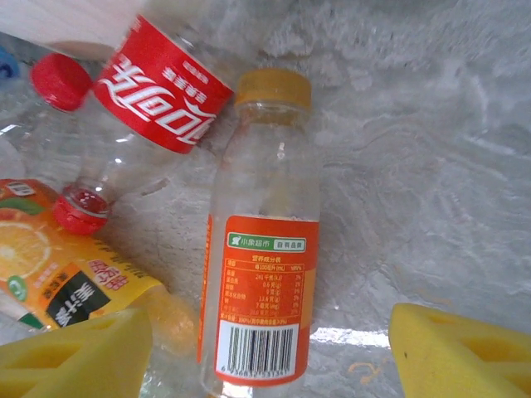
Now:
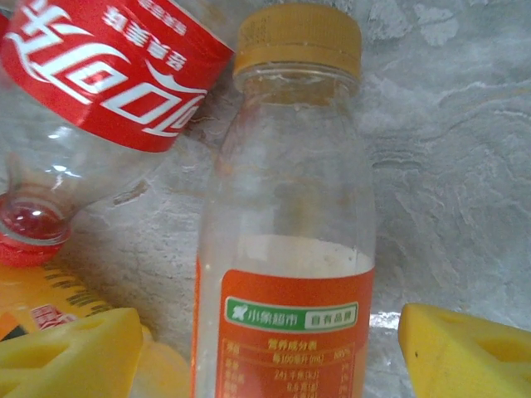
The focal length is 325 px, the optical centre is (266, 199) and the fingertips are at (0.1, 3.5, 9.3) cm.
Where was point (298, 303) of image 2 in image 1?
[270, 234]
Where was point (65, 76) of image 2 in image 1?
[137, 105]
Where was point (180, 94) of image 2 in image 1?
[201, 117]
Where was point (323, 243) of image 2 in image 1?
[287, 204]
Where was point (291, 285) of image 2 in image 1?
[266, 223]
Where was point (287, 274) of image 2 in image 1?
[264, 218]
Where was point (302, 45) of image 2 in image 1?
[276, 91]
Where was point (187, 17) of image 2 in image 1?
[209, 74]
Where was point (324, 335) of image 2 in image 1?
[285, 254]
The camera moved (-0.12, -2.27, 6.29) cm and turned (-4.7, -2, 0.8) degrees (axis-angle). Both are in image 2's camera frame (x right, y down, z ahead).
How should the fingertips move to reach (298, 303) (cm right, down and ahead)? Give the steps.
Same point in image 1: (270, 234)
Lens distortion: small
Without the rotation = (270, 234) rotated by (4.7, 2, -0.8) degrees = (282, 207)
Shift in y = 207 - 303 = -96 px
Pixels from centre = 207 - 199 = 8 px
Depth = (focal length * move down - pixels from centre * move ahead) / shift = (325 * (-2.27) - 8 * 6.29) / (-96) = (-737.75 - 50.32) / (-96) = -788.07 / (-96) = 8.2 cm
Right of the camera = (x - centre x) * depth / focal length = (298 - 266) * 8.2 / 325 = 0.8 cm
Down from the camera = (y - centre y) * depth / focal length = (303 - 199) * 8.2 / 325 = 2.6 cm
From the fingertips = (right, down, depth) - fingertips = (0.8, 2.6, 8.2) - (0.1, 3.5, 9.3) = (0.7, -0.9, -1.1) cm
Between the fingers? maybe
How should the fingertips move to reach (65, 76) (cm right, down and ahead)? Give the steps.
Same point in image 1: (137, 105)
Lens distortion: small
Without the rotation = (137, 105) rotated by (4.7, 2, -0.8) degrees = (145, 79)
Shift in x = 145 - 65 = 80 px
Pixels from centre = 145 - 266 = -121 px
Depth = (focal length * move right - pixels from centre * move ahead) / shift = (325 * (-0.12) - (-121) * 6.29) / 80 = (-39 - (-761.09)) / 80 = 722.09 / 80 = 9.0 cm
Right of the camera = (x - centre x) * depth / focal length = (65 - 266) * 9.0 / 325 = -5.6 cm
Down from the camera = (y - centre y) * depth / focal length = (76 - 199) * 9.0 / 325 = -3.4 cm
From the fingertips = (right, down, depth) - fingertips = (-5.6, -3.4, 9.0) - (0.1, 3.5, 9.3) = (-5.7, -6.9, -0.3) cm
Between the fingers? no
